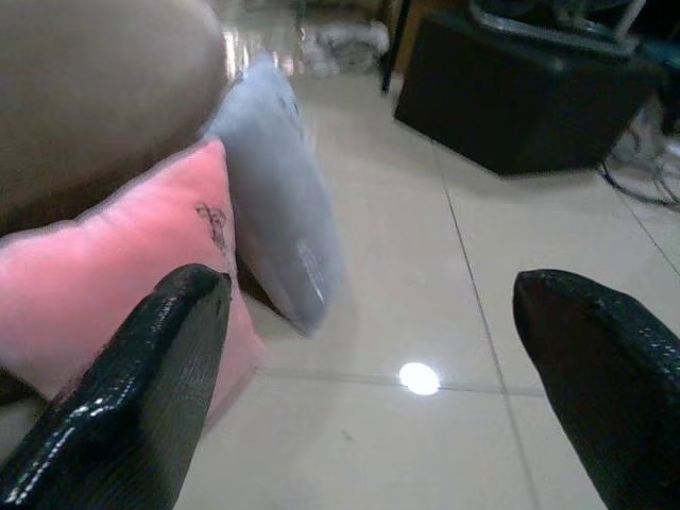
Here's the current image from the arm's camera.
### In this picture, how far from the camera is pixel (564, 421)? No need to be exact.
8 centimeters.

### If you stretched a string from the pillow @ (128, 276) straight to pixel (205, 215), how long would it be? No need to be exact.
10 centimeters.

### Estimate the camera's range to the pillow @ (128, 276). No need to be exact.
37 centimeters.

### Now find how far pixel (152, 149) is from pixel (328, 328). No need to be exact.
40 centimeters.

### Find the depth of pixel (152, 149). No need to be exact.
48 centimeters.

